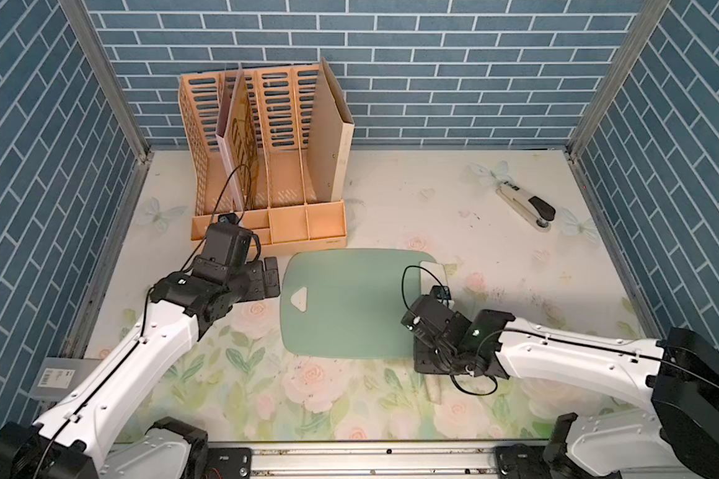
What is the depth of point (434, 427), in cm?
80.1
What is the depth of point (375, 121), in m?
1.21
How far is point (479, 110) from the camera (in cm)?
117.8
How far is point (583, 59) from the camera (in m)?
1.06
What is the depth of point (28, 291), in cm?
82.3
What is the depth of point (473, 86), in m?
1.12
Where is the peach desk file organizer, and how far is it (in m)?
(271, 150), 1.206 m
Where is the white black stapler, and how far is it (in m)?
(540, 213), 1.052 m
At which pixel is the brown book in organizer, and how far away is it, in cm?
(236, 126), 90.1 cm
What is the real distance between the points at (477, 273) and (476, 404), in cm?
27.2
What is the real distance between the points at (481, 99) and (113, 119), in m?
0.93
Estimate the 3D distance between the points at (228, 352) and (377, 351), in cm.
28.8
